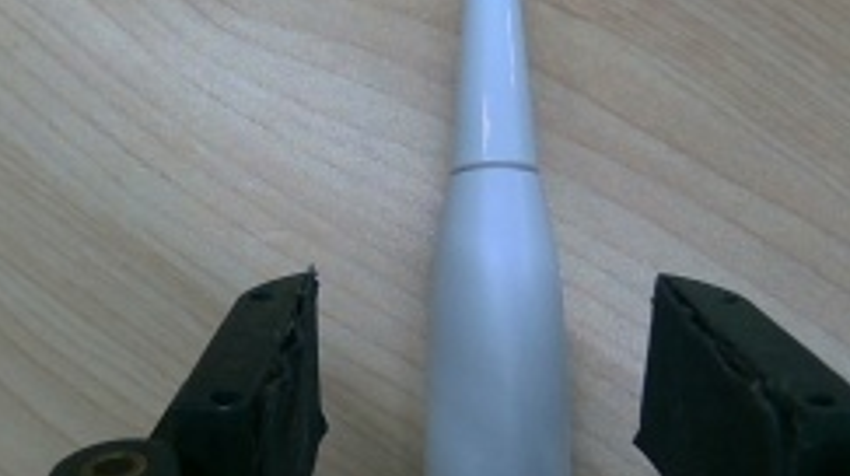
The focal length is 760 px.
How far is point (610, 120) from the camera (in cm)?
14.7
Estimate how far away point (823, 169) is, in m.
0.14
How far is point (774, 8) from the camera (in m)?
0.15
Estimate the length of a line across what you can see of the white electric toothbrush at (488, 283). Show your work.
Physical span: about 2.1 cm
Edge pixels: (431, 283), (557, 283)
Apparent span = 557 - 431 = 126 px
